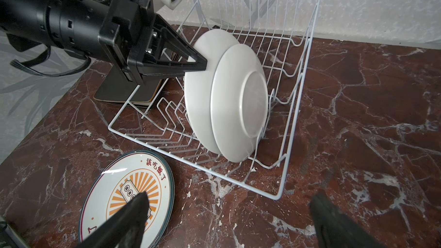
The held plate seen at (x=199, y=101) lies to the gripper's left.
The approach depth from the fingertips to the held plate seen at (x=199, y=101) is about 0.145 m.
